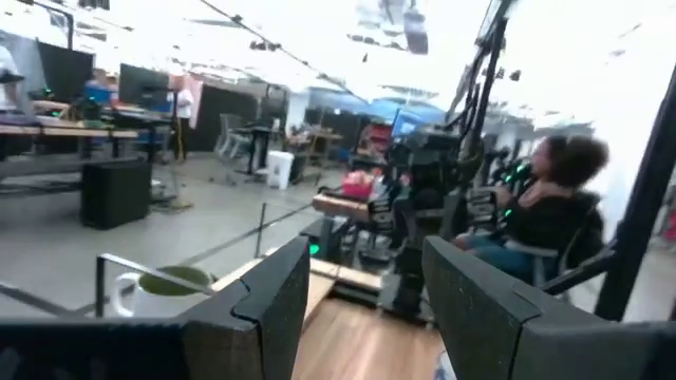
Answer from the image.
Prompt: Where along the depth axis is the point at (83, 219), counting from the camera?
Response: Around 3.13 meters.

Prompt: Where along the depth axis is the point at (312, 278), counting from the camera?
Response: Around 0.76 meters.

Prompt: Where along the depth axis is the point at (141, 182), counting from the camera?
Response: Around 3.53 meters.

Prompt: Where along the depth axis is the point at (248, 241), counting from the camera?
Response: Around 3.49 meters.

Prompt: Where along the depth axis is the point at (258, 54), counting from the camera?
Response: Around 5.63 meters.

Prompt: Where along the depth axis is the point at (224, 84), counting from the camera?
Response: Around 5.80 meters.

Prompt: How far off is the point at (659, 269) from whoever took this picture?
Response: Around 3.50 meters.

